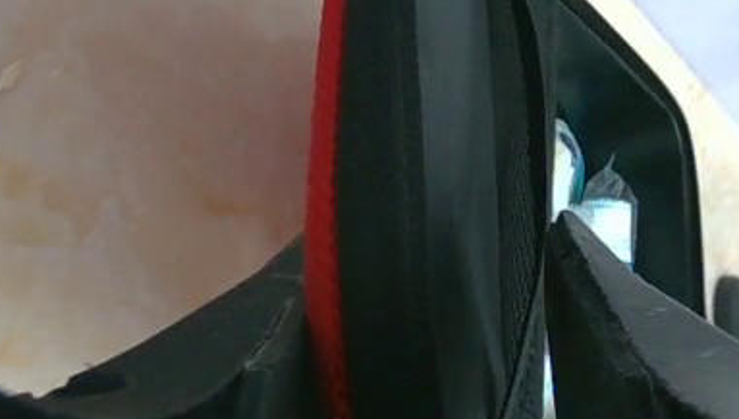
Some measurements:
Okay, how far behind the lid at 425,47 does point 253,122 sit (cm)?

I'd say 25.6 cm.

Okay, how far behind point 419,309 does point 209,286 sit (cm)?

I'd say 23.2 cm.

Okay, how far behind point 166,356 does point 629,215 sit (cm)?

I'd say 41.5 cm.

